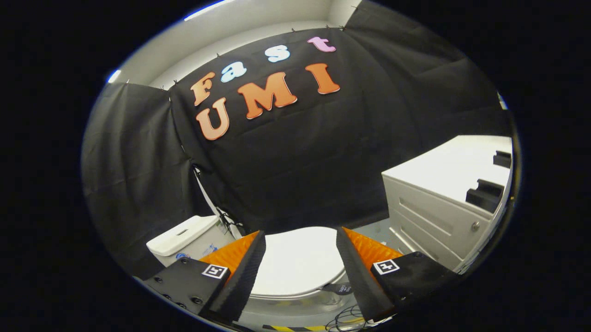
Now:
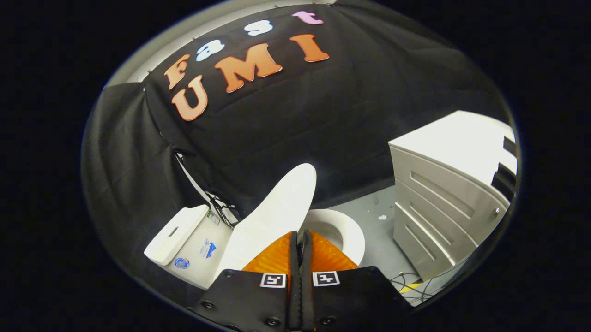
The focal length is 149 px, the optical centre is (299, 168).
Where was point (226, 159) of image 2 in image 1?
[240, 179]
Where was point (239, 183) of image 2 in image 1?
[250, 203]
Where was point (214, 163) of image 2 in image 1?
[229, 182]
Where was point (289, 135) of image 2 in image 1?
[300, 164]
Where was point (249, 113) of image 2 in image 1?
[266, 140]
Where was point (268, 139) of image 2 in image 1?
[281, 166]
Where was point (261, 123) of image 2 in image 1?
[276, 151]
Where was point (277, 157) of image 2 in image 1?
[288, 183]
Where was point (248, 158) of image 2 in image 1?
[261, 181]
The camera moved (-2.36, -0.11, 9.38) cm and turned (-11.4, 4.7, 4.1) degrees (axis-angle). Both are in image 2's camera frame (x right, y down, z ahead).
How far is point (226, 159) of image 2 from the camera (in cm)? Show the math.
Match in image 1: (240, 179)
Lens distortion: too large to triangulate
Depth by eye: about 101.8 cm
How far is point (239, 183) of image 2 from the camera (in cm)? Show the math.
Match in image 1: (250, 203)
Lens distortion: too large to triangulate
Depth by eye: about 111.8 cm
